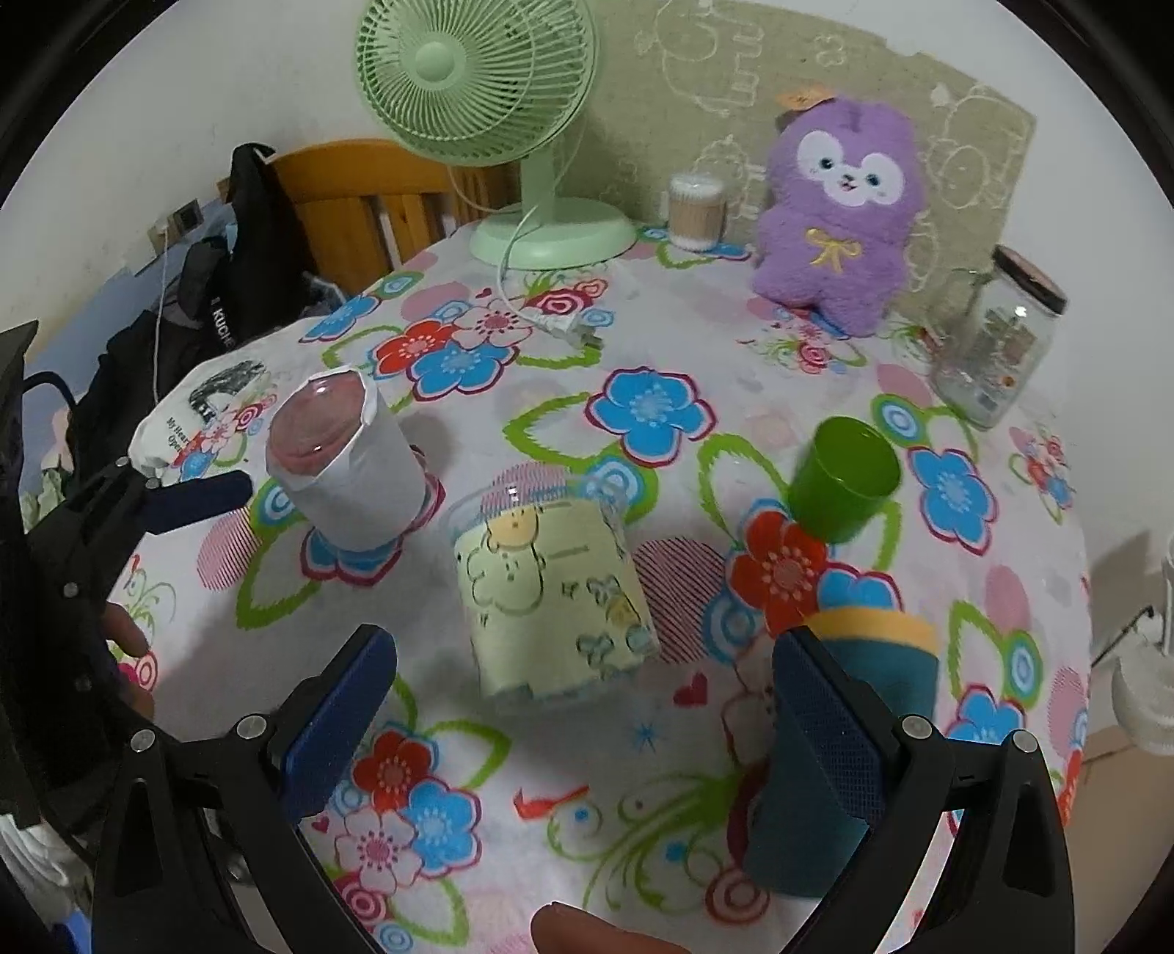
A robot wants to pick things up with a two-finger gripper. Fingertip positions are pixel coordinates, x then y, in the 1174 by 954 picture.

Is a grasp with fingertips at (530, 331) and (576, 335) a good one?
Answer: No

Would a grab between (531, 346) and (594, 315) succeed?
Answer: Yes

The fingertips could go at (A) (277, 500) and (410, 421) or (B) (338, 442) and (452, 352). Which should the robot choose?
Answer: A

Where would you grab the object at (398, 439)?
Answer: [[272, 511], [407, 411]]

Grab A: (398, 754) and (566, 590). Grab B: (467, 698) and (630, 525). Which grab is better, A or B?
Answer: B

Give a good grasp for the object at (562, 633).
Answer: [[442, 639], [666, 580]]

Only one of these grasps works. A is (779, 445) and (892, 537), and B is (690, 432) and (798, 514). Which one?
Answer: A

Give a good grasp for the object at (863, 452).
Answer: [[784, 450], [888, 531]]

